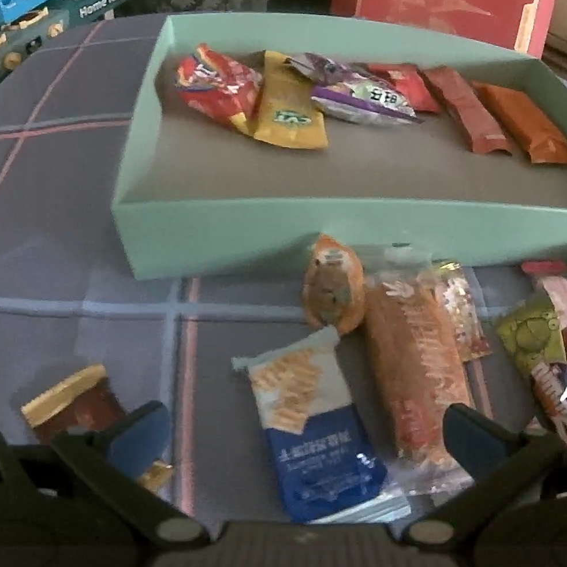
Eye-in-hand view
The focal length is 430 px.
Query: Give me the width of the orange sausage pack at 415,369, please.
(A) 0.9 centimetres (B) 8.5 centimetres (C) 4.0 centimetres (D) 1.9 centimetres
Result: C
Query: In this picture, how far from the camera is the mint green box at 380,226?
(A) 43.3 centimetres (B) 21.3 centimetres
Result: B
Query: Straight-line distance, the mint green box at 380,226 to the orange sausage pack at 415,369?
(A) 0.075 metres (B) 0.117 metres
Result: A
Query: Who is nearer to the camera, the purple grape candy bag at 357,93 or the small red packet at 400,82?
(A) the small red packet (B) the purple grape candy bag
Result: B
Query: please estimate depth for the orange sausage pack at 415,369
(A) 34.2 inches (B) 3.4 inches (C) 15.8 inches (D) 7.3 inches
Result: D
